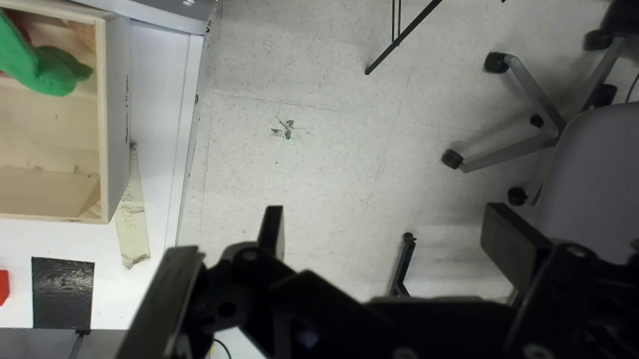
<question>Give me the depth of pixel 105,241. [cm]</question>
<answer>About 31.7 cm.</answer>
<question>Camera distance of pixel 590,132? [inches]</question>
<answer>About 31.4 in.</answer>
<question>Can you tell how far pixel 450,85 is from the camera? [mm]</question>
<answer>About 1178 mm.</answer>
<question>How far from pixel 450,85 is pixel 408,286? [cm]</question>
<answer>About 87.4 cm.</answer>
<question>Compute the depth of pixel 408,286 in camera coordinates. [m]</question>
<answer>About 1.589 m.</answer>
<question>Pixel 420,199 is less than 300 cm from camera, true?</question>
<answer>Yep.</answer>
